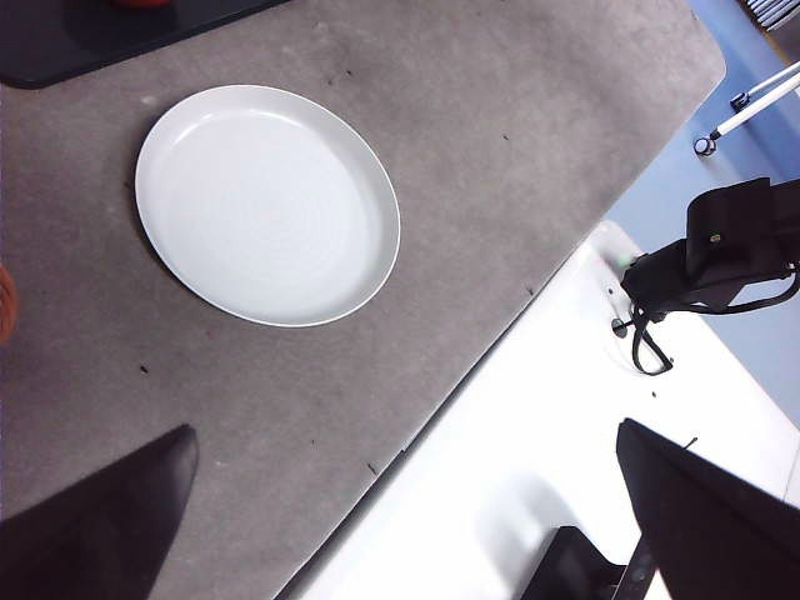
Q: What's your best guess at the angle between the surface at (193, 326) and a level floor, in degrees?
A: 0°
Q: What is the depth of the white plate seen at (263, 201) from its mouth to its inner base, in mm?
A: 12 millimeters
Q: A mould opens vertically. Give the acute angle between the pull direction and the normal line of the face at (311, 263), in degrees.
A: 0°
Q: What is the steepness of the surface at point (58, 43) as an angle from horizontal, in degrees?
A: 1°
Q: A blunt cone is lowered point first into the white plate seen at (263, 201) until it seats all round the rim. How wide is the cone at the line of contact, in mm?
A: 172 millimeters
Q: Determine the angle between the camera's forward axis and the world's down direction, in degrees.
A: 34°
